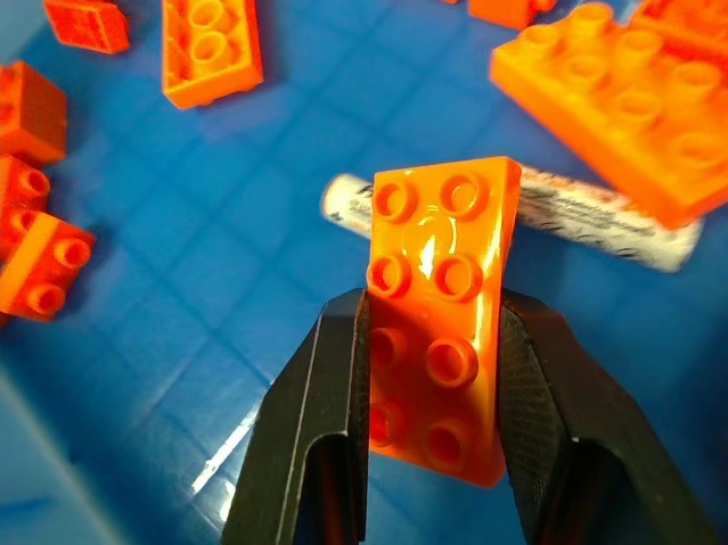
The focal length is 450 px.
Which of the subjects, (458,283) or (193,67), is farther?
(193,67)

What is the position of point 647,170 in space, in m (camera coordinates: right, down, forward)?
(0.060, -0.022, 0.094)

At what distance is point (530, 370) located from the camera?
2.71 inches

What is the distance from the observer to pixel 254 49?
0.484 feet

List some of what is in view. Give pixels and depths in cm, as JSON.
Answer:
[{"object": "orange brick", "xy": [439, 285], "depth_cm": 8.7}]

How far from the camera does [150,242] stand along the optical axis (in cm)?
13.7

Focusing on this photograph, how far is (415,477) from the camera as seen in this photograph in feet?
0.32

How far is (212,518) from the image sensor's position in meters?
0.11

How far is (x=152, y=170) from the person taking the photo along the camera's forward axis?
5.79 inches

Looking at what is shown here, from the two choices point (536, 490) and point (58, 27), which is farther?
point (58, 27)

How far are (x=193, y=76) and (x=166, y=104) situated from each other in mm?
14

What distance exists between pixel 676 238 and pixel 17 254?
0.17 metres

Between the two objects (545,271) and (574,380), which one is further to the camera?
(545,271)

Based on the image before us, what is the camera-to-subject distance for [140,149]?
0.15m

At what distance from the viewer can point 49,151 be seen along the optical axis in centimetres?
15.7

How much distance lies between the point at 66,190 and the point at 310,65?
0.10 meters

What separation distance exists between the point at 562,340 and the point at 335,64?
113 mm

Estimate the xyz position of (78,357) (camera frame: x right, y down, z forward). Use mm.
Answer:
(-85, 25, 131)
